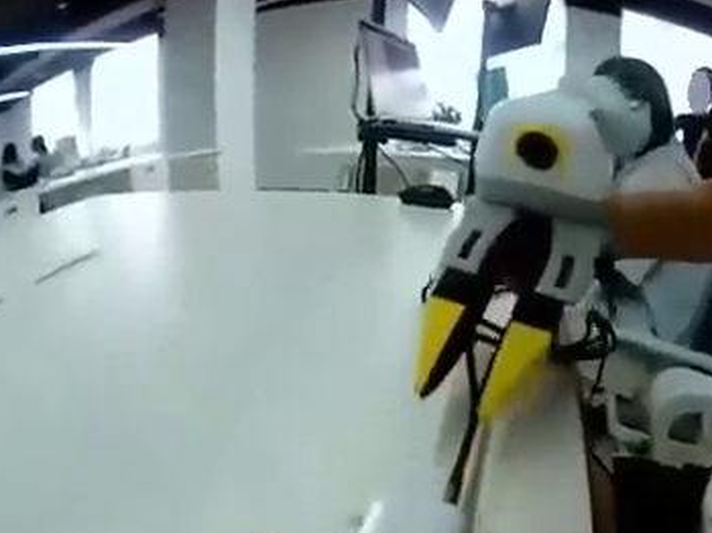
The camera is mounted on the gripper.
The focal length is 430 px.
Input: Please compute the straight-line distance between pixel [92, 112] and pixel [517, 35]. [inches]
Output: 229 inches.
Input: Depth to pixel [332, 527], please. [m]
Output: 0.14 metres.
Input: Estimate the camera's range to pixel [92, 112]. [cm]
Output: 503 centimetres.
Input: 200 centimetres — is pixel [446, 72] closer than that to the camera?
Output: Nope.
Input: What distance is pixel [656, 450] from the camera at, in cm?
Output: 40 centimetres.
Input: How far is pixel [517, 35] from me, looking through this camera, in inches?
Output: 54 inches.
